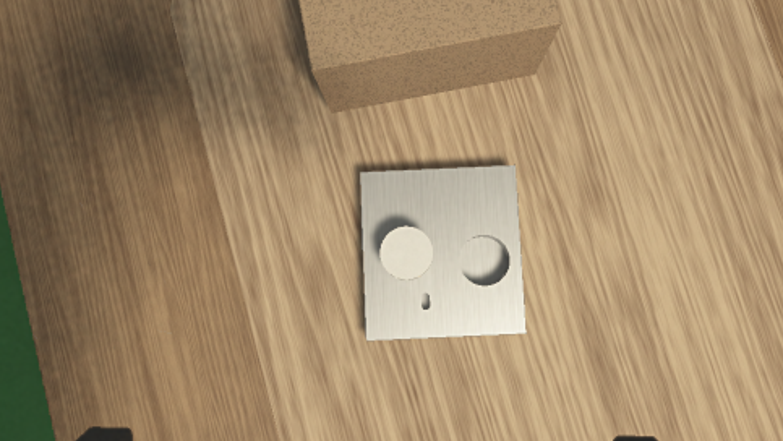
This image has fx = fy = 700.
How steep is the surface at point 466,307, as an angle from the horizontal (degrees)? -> approx. 0°
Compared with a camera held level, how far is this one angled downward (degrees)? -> approx. 83°
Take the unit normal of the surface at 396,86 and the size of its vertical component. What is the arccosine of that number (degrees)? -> approx. 90°
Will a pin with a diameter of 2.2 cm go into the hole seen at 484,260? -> yep
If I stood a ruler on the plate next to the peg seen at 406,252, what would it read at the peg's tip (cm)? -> approx. 2.1 cm
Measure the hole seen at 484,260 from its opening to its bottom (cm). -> approx. 1.6 cm
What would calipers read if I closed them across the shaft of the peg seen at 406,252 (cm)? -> approx. 3.1 cm
